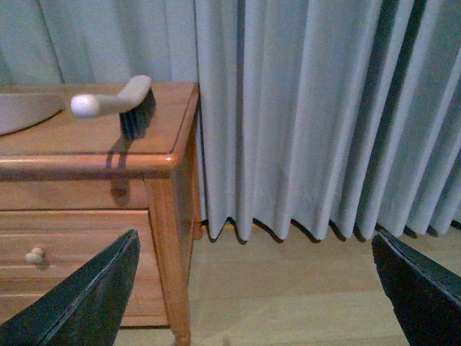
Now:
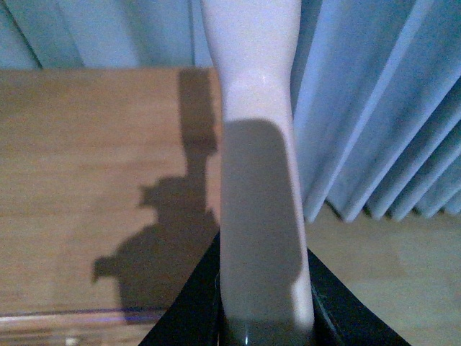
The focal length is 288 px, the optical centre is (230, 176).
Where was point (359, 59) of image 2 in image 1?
[286, 84]
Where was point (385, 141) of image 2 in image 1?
[327, 153]
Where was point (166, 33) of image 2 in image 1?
[153, 71]
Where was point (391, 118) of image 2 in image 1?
[325, 132]
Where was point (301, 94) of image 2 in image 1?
[247, 109]
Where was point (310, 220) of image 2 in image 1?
[284, 240]
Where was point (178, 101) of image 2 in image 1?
hidden
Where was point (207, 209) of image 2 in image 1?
hidden
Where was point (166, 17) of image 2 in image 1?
[153, 61]
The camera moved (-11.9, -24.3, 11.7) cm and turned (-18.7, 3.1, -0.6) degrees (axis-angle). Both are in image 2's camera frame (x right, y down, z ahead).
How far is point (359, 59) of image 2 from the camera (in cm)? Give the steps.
Match in image 1: (286, 84)
Lens distortion: small
Corrected for the turn = (286, 84) rotated by (18.7, -3.1, 0.6) degrees = (280, -34)
Disparity in y = -34 − 59 = -93 px
Pixels from centre = -34 − 176 = -210 px
Depth = (focal length × move down − pixels from centre × move ahead) ÷ disparity = (288 × (-24.3) − (-210) × 11.7) ÷ (-93) = (-6998.4 − (-2457)) ÷ (-93) = -4541.4 ÷ (-93) = 48.8 cm
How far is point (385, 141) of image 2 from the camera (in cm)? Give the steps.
Match in image 1: (327, 153)
Lens distortion: small
Corrected for the turn = (327, 153) rotated by (18.7, -3.1, 0.6) degrees = (318, 55)
Disparity in y = 55 − 141 = -86 px
Pixels from centre = 55 − 176 = -121 px
Depth = (focal length × move down − pixels from centre × move ahead) ÷ disparity = (288 × (-24.3) − (-121) × 11.7) ÷ (-86) = (-6998.4 − (-1415.7)) ÷ (-86) = -5582.7 ÷ (-86) = 64.9 cm
